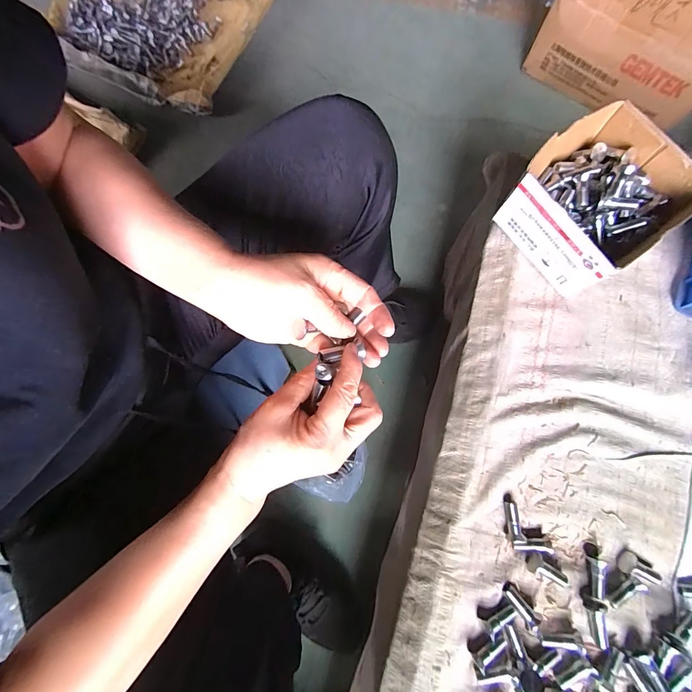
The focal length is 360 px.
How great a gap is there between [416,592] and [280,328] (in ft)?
1.012

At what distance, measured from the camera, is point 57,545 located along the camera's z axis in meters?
0.325

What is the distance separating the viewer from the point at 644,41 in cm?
69.9

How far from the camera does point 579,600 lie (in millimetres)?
349

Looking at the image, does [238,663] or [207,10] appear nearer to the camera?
[238,663]

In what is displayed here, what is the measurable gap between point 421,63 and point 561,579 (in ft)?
3.531

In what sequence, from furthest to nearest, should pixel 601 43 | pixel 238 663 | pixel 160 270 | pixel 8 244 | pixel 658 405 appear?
pixel 601 43 → pixel 658 405 → pixel 238 663 → pixel 160 270 → pixel 8 244

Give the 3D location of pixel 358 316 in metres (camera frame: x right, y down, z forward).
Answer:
(0.010, -0.023, 0.283)

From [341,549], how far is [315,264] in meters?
0.566

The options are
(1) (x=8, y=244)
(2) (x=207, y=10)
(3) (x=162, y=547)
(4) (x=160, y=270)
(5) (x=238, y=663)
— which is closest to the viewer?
(1) (x=8, y=244)

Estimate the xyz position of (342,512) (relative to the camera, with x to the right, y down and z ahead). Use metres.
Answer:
(-0.006, 0.303, 0.657)

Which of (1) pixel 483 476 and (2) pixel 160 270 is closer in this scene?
(2) pixel 160 270

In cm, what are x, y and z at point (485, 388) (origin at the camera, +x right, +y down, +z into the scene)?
(15.1, 4.6, 39.2)

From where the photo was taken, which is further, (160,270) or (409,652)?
(409,652)

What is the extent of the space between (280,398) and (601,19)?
3.226 ft

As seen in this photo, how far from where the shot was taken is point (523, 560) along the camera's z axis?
35.8 cm

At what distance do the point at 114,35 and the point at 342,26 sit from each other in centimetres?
55.4

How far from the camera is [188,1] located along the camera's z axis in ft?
2.996

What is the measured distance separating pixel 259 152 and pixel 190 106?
0.649 metres

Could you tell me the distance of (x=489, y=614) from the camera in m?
0.342

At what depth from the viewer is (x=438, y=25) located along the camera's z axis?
93.2 centimetres

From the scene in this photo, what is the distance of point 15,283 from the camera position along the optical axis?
175 millimetres

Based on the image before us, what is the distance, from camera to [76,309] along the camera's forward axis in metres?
0.218
